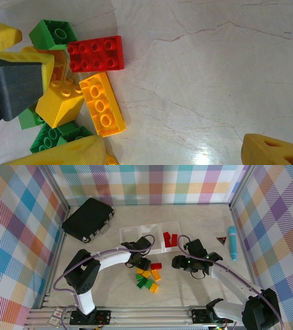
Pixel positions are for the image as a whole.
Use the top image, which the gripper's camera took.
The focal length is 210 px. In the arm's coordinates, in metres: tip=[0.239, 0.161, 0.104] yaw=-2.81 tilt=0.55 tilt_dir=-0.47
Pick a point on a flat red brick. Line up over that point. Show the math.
Flat red brick: pixel (95, 53)
Where the gripper would land: (216, 100)
Error right in the image: about -0.112 m
Error up in the image: about 0.042 m
Image right, in the arm's axes = (cos(yaw), sin(yaw)) = (cos(-2.81), sin(-2.81)) = (-0.946, -0.326)
Image up, in the arm's axes = (-sin(yaw), cos(yaw)) = (0.326, -0.946)
Move = error right * image right + error up * image up = -0.112 * (-0.946, -0.326) + 0.042 * (0.326, -0.946) = (0.120, -0.003) m
New position = tip + move = (0.239, 0.161) + (0.120, -0.003) = (0.359, 0.158) m
Distance to move = sqrt(0.120^2 + (-0.003)^2) = 0.120 m
Already lined up (within 0.02 m)? 0.120 >= 0.02, so no
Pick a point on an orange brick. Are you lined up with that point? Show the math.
Orange brick: pixel (102, 105)
Where the gripper would land: (216, 100)
Error right in the image: about -0.118 m
Error up in the image: about -0.014 m
Image right, in the arm's axes = (cos(yaw), sin(yaw)) = (cos(-2.81), sin(-2.81)) = (-0.946, -0.326)
Image up, in the arm's axes = (-sin(yaw), cos(yaw)) = (0.326, -0.946)
Move = error right * image right + error up * image up = -0.118 * (-0.946, -0.326) + (-0.014) * (0.326, -0.946) = (0.107, 0.052) m
New position = tip + move = (0.239, 0.161) + (0.107, 0.052) = (0.346, 0.213) m
Distance to move = sqrt(0.107^2 + 0.052^2) = 0.119 m
Lined up (within 0.02 m)? 0.119 >= 0.02, so no
